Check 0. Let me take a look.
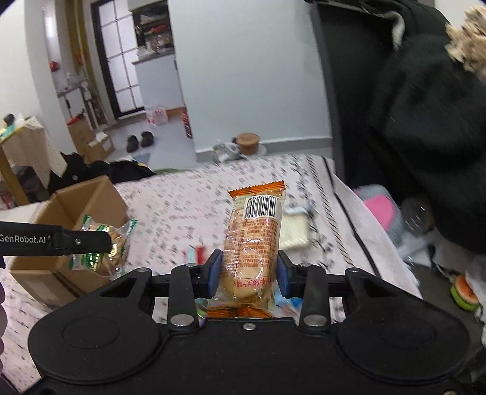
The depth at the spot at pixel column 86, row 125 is 1.57 m.
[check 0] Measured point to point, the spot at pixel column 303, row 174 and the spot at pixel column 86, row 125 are 2.06 m apart.
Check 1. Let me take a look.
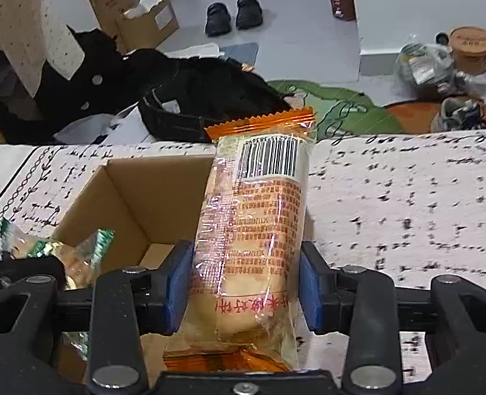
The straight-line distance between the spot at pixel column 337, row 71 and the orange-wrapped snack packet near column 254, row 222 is 1.32 m.
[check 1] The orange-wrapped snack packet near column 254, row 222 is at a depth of 0.13 m.
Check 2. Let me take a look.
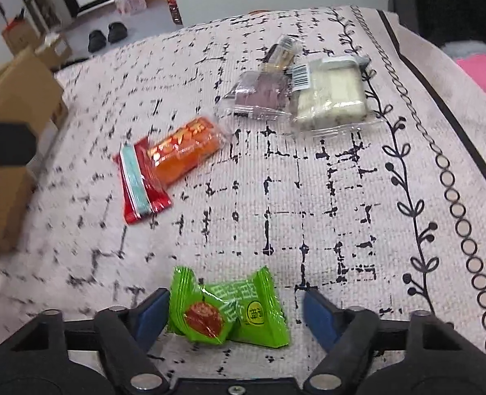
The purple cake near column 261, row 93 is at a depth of 0.20 m.
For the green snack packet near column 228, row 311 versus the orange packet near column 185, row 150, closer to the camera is the green snack packet.
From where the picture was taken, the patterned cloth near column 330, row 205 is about 0.17 m away.
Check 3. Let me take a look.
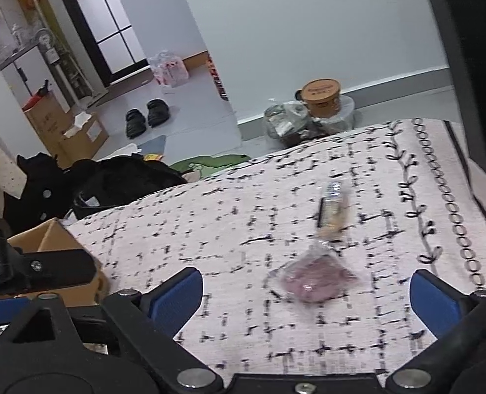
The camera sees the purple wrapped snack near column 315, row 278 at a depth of 0.24 m.
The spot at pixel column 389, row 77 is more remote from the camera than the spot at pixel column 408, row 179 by 0.93 m.
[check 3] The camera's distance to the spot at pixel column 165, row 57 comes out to 2.21 m.
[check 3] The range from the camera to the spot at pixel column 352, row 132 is 0.38 m.
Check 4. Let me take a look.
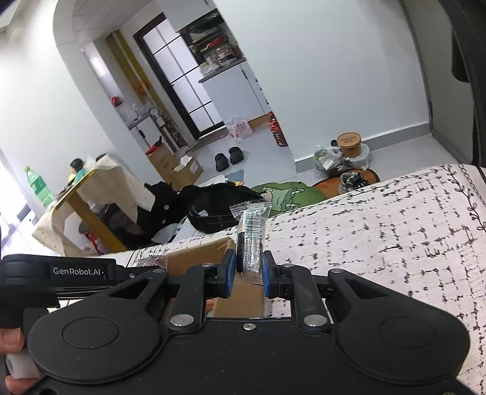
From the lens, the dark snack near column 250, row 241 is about 0.13 m away.
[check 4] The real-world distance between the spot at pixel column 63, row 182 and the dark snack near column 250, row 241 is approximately 2.10 m.
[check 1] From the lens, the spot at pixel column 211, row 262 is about 0.13 m away.
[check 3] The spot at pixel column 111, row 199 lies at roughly 1.10 m from the camera.
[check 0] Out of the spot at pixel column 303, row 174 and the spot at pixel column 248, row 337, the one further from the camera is the spot at pixel column 303, row 174.
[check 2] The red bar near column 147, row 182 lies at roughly 0.20 m from the camera.
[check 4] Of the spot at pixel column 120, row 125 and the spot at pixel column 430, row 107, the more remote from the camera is the spot at pixel column 120, row 125.
